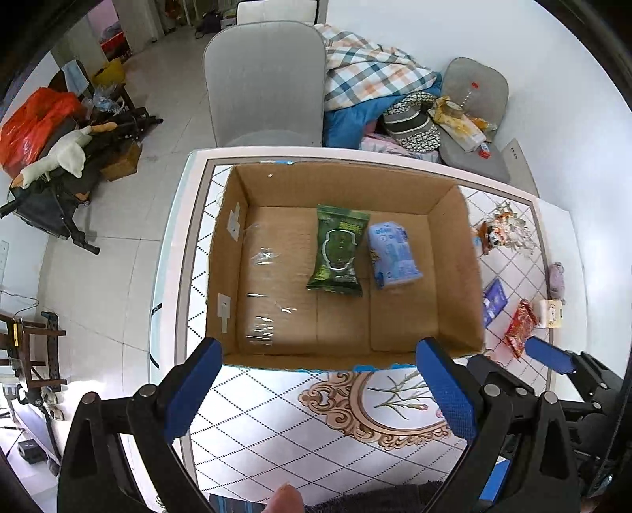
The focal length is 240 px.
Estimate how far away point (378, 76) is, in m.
0.649
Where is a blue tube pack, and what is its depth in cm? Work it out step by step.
Pixel: (391, 257)
Endpoints: (382, 223), (401, 283)
Size in the image = √((401 - 382)² + (283 - 223)²) = 63 px
True size ≈ 9.3 cm
Distance = focal length · true size / size in the image = 240 · 9.3 / 63 = 35.4 cm
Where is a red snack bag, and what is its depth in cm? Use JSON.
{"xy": [523, 323], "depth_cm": 34.5}
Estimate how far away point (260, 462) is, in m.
0.290
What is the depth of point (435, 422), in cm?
32.1
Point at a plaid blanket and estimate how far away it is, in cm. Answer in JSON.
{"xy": [363, 70], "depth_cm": 63.4}
